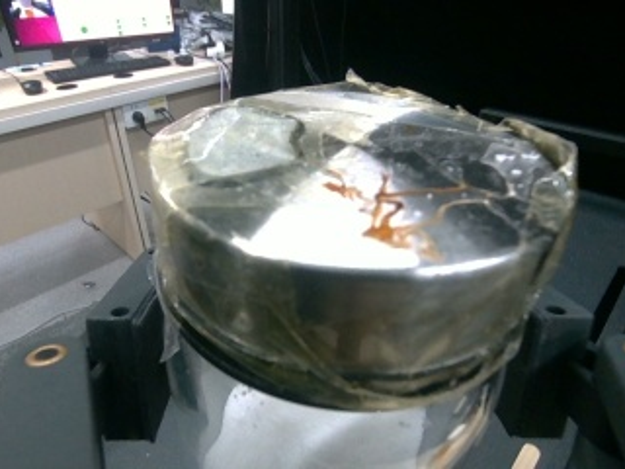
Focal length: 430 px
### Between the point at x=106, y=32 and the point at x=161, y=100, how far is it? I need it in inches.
17.8

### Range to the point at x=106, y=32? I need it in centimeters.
165.9

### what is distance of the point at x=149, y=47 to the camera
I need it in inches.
71.8

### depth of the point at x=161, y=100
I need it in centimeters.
152.4

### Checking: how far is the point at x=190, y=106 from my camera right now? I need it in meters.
1.641

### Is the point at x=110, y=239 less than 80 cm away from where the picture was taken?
nope

